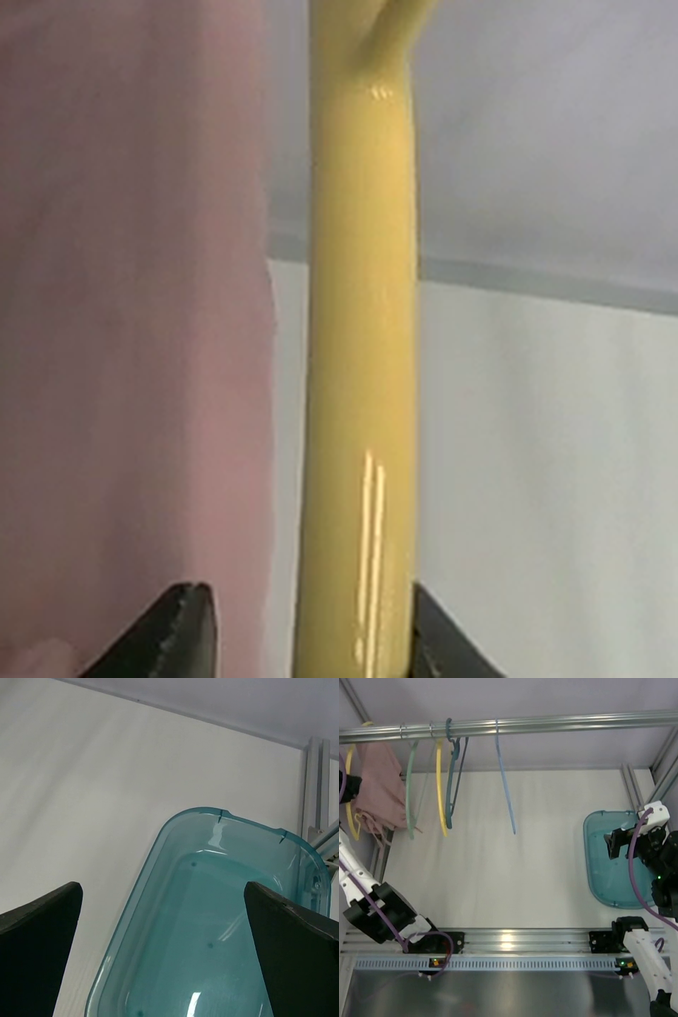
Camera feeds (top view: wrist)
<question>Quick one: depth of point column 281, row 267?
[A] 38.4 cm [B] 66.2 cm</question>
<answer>B</answer>
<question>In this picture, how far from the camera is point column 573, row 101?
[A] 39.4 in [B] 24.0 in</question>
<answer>B</answer>
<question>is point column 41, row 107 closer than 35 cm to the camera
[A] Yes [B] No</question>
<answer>A</answer>
